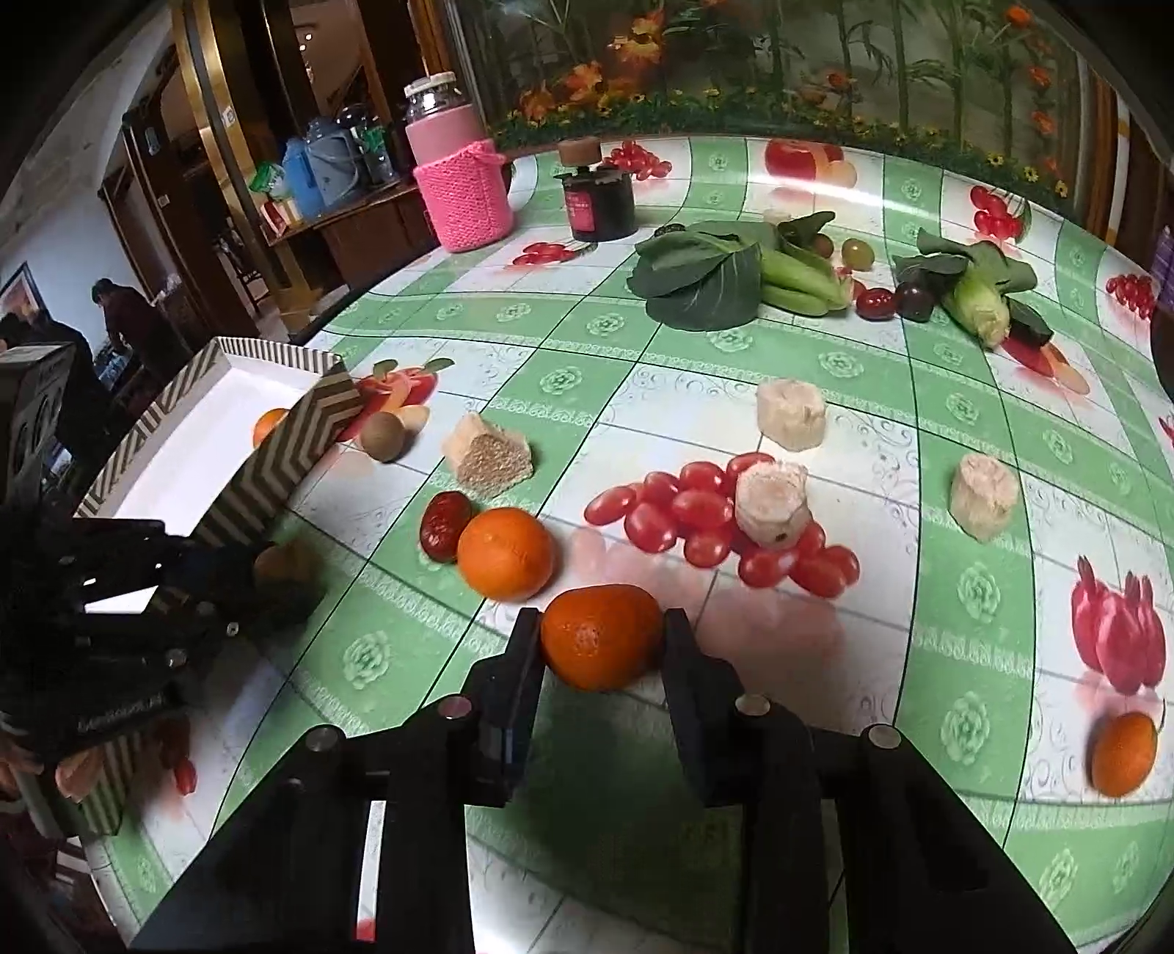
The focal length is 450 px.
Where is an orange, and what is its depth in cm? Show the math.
Position in the image: (601, 634)
Opposite edges: (541, 640), (661, 634)
Apparent size = √((661 − 541)² + (640 − 634)²) = 120 px
Actual size ≈ 3.0 cm
Depth = focal length × actual size ÷ apparent size = 450 × 3.0 ÷ 120 = 11.2 cm
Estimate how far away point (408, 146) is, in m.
0.96
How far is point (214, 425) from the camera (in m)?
0.25
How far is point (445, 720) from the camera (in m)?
0.07
